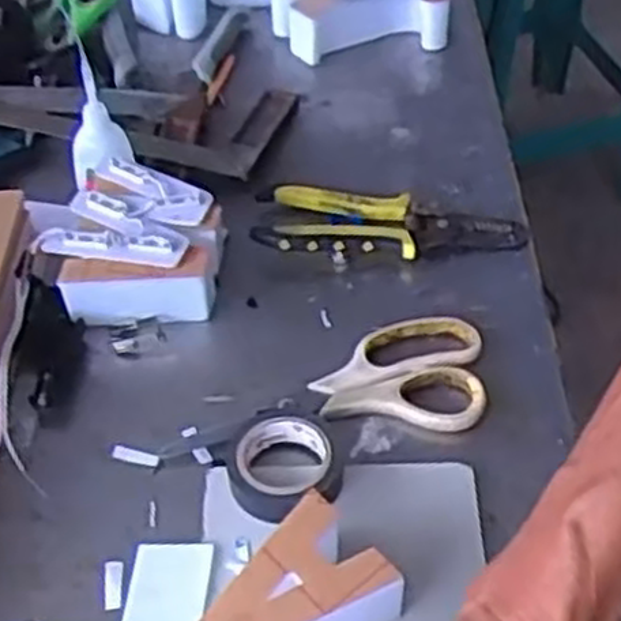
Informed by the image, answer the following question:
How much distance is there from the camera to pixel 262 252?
2.165 feet

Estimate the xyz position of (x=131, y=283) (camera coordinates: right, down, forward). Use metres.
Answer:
(-0.105, -0.016, 0.593)

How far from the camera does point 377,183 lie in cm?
68.3

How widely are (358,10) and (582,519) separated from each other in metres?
0.537

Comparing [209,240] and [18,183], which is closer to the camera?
[209,240]

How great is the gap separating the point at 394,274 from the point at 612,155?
1231 mm

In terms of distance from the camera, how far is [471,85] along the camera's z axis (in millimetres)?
793

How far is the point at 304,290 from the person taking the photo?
2.111ft

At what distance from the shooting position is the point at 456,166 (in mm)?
708

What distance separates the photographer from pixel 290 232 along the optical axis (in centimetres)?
63.5

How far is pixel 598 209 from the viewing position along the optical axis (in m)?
1.741

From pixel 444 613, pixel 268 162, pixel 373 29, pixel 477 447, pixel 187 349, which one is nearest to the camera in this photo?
pixel 444 613

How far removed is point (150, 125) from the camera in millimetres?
735

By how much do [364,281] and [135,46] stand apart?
30.9 centimetres

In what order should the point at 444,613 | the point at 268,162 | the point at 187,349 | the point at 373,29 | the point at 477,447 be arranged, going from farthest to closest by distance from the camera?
the point at 373,29
the point at 268,162
the point at 187,349
the point at 477,447
the point at 444,613

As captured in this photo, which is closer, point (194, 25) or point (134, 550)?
point (134, 550)

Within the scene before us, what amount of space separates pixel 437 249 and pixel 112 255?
204 millimetres

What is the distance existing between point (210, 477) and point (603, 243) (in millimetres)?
1335

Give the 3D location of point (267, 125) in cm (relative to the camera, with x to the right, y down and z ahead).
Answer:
(-3.1, -13.1, 72.1)

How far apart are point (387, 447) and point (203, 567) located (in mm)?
119

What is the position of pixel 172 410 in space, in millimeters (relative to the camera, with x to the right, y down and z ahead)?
(-77, 56, 568)

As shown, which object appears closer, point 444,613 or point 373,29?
point 444,613

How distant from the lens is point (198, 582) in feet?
1.612
